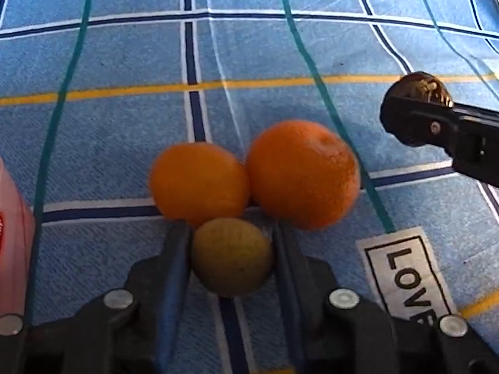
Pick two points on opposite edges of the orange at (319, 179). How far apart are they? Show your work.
True span ≈ 4.7 cm
Edge pixels: (249, 150), (357, 196)
Apparent span = √((357 − 249)² + (196 − 150)²) = 117 px
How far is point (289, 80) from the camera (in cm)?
22.2
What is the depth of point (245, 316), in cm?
12.1
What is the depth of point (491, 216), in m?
0.158
